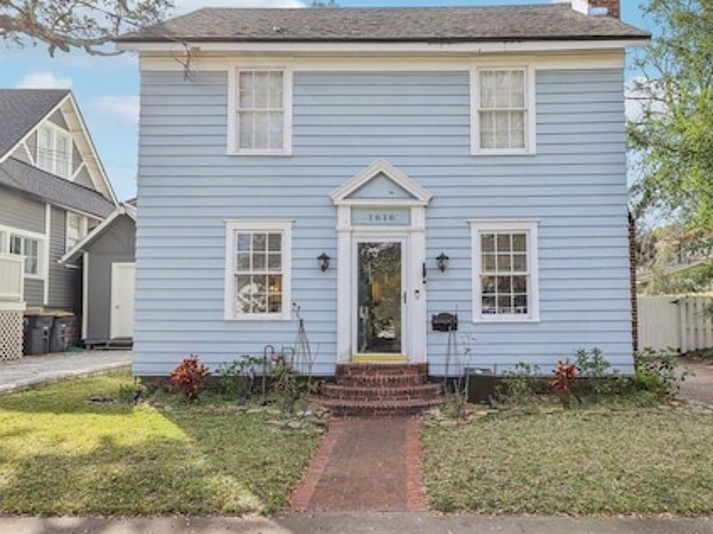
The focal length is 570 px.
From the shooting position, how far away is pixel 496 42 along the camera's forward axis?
8983 millimetres

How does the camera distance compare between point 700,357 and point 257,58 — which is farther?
point 700,357

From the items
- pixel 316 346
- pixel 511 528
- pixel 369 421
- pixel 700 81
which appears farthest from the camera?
pixel 700 81

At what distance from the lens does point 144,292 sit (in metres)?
9.58

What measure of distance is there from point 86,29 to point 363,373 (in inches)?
290

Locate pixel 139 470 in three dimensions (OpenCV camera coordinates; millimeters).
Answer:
(-1983, 1874, 5386)

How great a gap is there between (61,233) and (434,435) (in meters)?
15.7

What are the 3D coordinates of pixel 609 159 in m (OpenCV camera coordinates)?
(4.16, -1.77, 9.02)

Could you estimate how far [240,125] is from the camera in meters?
9.75

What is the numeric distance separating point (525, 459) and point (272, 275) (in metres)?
5.30

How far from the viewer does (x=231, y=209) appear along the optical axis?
957cm

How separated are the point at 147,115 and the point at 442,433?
703cm

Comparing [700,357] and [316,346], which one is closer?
[316,346]

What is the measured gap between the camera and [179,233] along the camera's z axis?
31.5ft

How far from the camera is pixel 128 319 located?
59.9 ft

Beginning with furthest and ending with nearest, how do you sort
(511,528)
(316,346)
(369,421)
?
1. (316,346)
2. (369,421)
3. (511,528)

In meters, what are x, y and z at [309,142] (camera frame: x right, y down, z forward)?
(-0.77, -2.09, 9.58)

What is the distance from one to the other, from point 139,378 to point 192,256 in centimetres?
215

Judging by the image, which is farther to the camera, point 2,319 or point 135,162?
point 2,319

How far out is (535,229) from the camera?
29.8 feet

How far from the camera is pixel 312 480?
528 centimetres

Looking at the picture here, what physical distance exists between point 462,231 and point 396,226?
1.09 metres

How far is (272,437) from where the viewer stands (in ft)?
21.8
